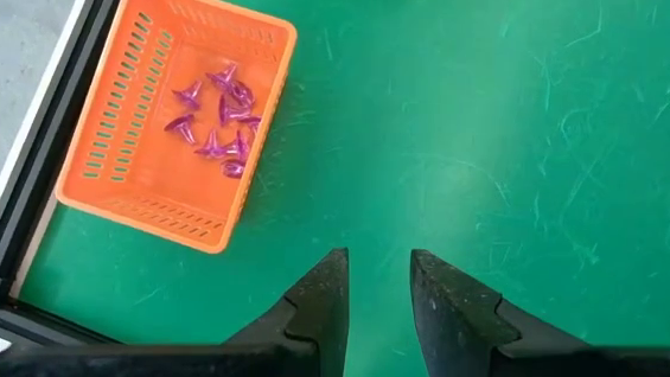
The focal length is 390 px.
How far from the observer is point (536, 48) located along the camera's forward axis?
0.296 meters

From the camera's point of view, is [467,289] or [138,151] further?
[138,151]

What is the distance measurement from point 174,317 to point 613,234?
345 mm

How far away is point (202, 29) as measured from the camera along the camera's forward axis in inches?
10.97

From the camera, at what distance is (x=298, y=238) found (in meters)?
0.295

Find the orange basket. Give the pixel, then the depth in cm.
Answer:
[104, 135], 26.3 cm

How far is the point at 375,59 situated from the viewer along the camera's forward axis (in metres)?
0.300

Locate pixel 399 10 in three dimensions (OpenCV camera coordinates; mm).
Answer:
(50, -139, 301)

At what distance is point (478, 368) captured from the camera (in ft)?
0.206

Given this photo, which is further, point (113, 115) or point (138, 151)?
point (138, 151)

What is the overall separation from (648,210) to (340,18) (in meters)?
0.282

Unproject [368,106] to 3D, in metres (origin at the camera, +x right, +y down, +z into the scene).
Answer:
(0.026, -0.064, 0.298)

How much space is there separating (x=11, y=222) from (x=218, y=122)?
17.2 cm

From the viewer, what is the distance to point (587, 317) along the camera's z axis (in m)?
0.286

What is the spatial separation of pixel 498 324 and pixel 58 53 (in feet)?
1.207

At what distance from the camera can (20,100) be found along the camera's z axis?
115.1 cm

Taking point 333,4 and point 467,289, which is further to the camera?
point 333,4

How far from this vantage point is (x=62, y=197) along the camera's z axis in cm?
24.2
